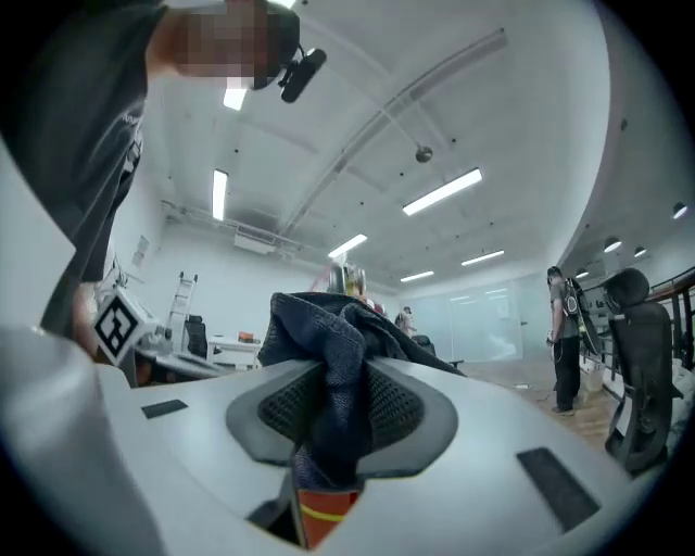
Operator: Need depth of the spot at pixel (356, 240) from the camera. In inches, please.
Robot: 130.7 inches
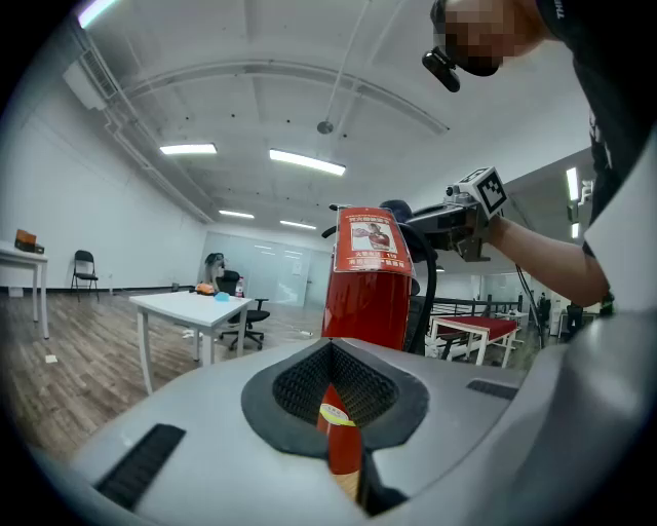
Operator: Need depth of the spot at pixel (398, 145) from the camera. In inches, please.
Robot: 92.8 inches
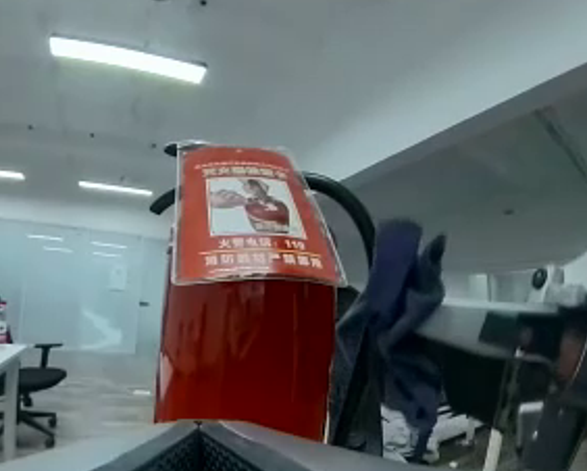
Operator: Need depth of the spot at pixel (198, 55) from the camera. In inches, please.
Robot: 123.8 inches
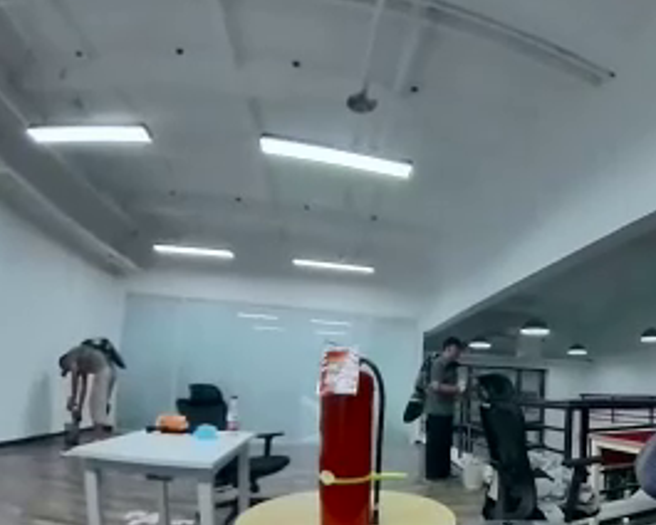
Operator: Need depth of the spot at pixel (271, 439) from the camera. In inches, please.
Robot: 121.8 inches
